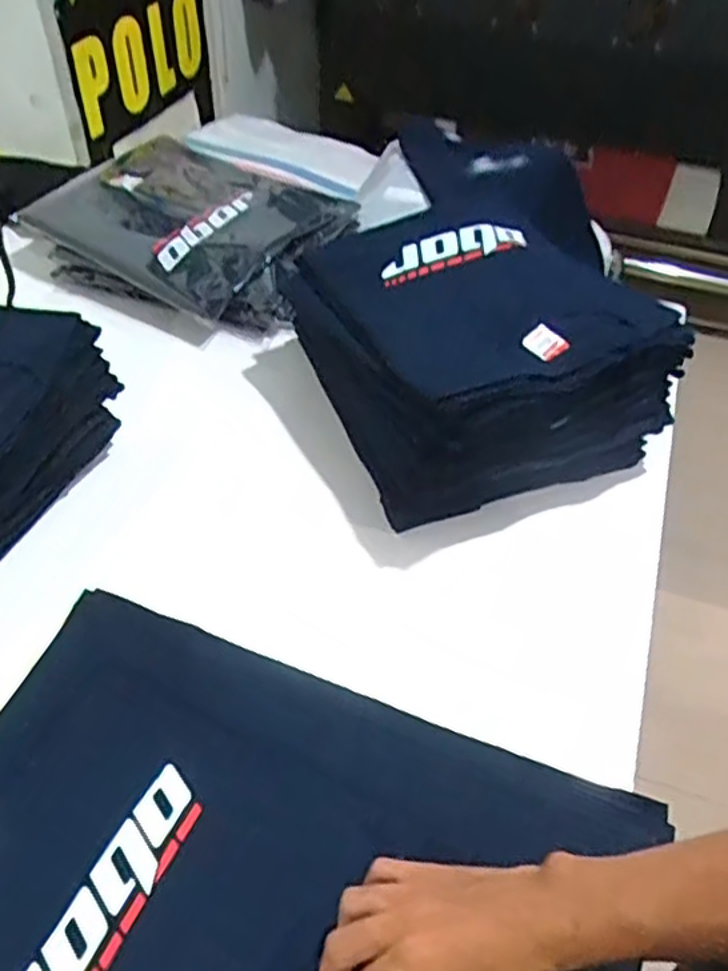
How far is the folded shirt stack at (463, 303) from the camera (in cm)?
81.7
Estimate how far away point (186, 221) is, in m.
0.99
